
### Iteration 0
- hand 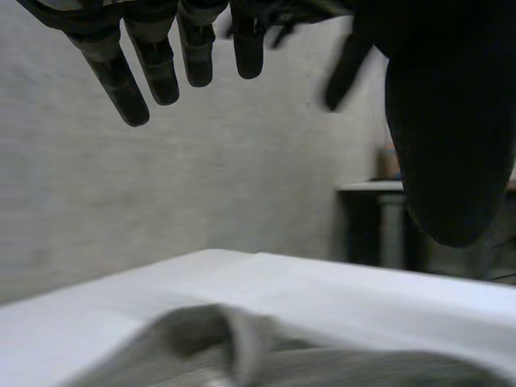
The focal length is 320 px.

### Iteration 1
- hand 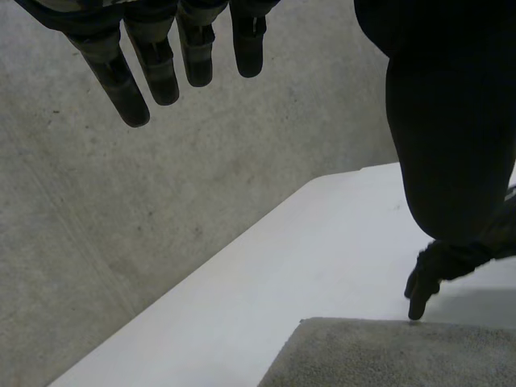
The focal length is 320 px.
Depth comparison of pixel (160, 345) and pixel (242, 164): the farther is pixel (242, 164).
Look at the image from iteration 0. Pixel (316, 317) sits 437 millimeters from the camera.
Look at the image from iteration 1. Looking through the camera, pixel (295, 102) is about 995 millimeters away.
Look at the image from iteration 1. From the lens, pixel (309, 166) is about 1015 millimeters away.
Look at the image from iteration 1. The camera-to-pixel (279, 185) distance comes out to 929 millimeters.
